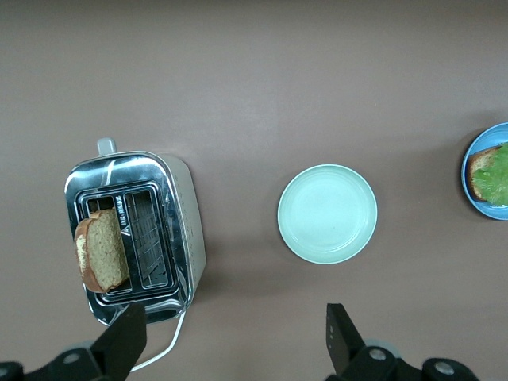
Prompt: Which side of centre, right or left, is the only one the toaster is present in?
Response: left

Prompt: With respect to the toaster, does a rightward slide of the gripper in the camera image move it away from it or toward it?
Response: away from it

